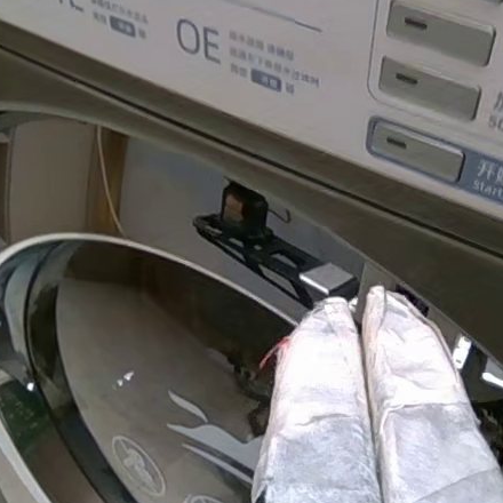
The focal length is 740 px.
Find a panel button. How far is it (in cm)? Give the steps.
Pixel: (460, 38)
Endpoints: (388, 18), (491, 48)
Size in pixels = sqrt((491 - 388)^2 + (48 - 18)^2) = 107 px
Actual size ≈ 2.8 cm
Distance from the camera = focal length * actual size / size in pixels = 740 * 2.8 / 107 = 19.4 cm
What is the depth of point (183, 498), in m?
0.515
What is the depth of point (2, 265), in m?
0.439
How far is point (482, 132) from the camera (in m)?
0.202
